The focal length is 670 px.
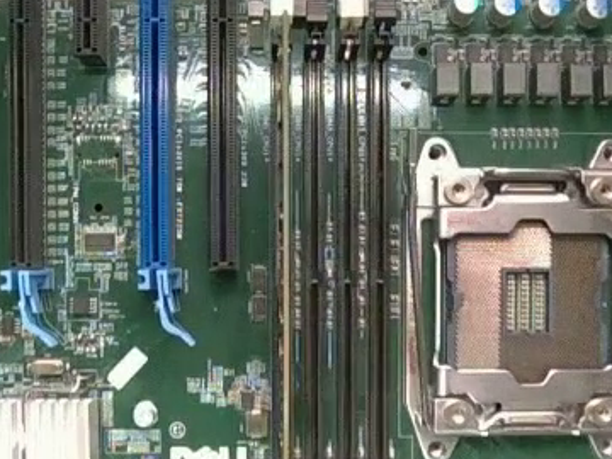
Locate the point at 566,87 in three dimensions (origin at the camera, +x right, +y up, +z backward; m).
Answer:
(0.082, 0.044, -0.218)

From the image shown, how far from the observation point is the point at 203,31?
0.218 m

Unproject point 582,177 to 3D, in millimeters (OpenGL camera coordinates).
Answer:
(86, 16, -214)

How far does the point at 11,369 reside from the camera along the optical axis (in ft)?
0.679

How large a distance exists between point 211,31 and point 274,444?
0.131 metres

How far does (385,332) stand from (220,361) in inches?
2.09

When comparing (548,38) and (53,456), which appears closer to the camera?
(53,456)

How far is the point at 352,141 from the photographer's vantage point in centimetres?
21.4

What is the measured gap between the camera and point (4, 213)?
0.690ft

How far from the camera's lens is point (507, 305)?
0.213 metres

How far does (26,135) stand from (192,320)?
78mm

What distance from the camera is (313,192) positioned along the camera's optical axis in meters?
0.214

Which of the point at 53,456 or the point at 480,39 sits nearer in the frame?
the point at 53,456

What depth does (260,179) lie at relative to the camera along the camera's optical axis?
21.5cm

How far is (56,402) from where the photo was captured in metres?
0.202

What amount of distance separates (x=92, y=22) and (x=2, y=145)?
0.048 m

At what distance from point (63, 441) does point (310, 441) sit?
0.077 meters

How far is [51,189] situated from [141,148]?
33mm

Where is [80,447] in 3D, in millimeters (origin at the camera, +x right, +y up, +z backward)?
(-70, -68, -200)

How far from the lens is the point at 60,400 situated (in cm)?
20.2
